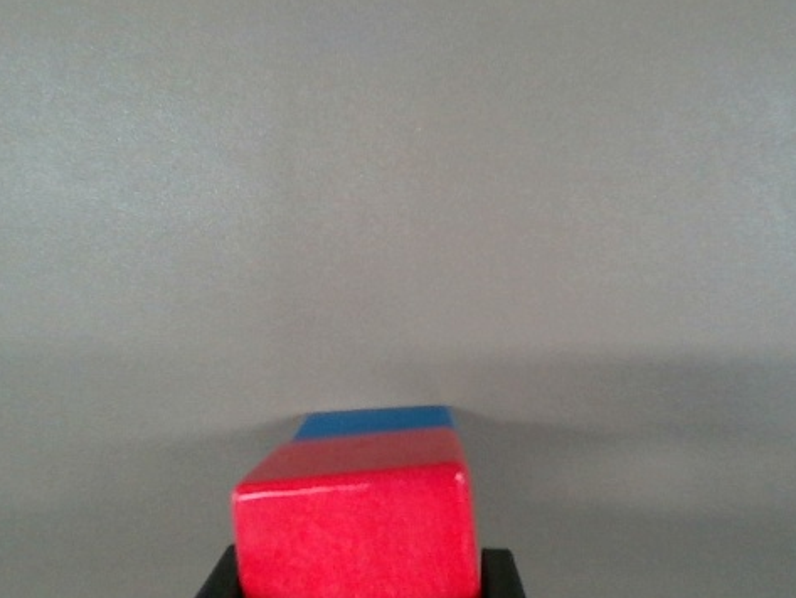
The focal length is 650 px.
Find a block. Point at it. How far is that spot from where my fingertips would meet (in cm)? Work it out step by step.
Where the fingertips would meet: at (375, 583), depth ≈ 16.4 cm
Block: at (355, 544), depth ≈ 13.6 cm
Forward = object depth - fingertip depth = 13.6 - 16.4 = -2.8 cm
Right of the fingertips ≈ -0.2 cm
Down from the fingertips ≈ -1.8 cm
Straight-line distance = √(forward² + right² + down²) = √((-2.8)² + (-0.2)² + (-1.8)²) = 3.3 cm
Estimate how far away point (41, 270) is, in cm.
21.9
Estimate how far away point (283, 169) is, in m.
0.216
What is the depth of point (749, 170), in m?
0.217
